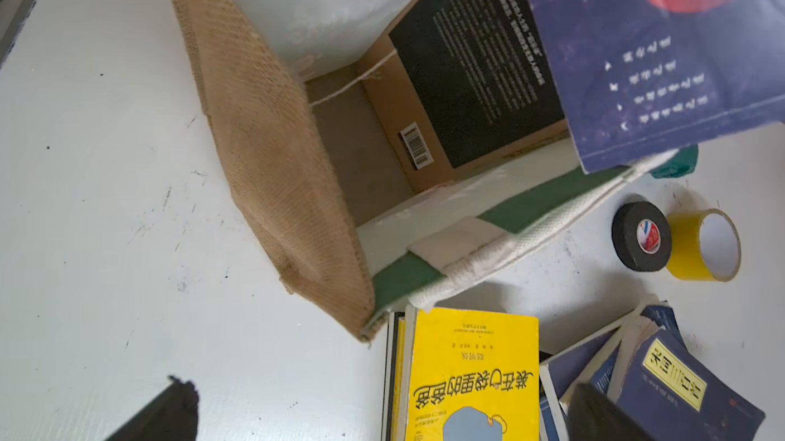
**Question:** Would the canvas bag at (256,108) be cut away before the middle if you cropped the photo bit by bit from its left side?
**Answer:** Yes.

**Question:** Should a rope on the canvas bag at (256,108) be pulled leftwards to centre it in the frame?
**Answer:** No.

